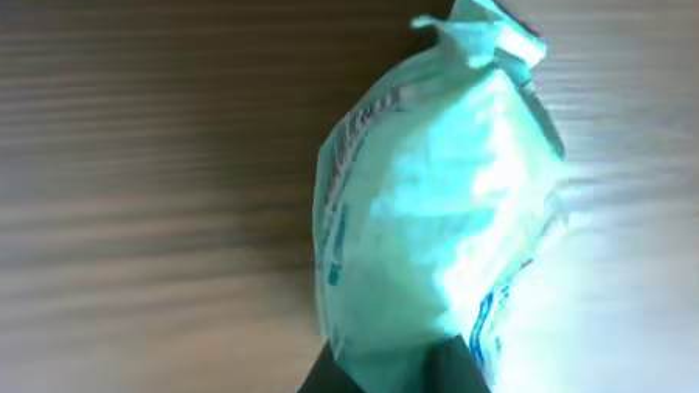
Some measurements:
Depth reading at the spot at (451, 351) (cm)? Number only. 7.9
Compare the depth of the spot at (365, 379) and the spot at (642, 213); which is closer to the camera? spot at (365, 379)
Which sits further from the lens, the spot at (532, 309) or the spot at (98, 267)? spot at (532, 309)
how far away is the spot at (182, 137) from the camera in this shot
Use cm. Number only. 10.7
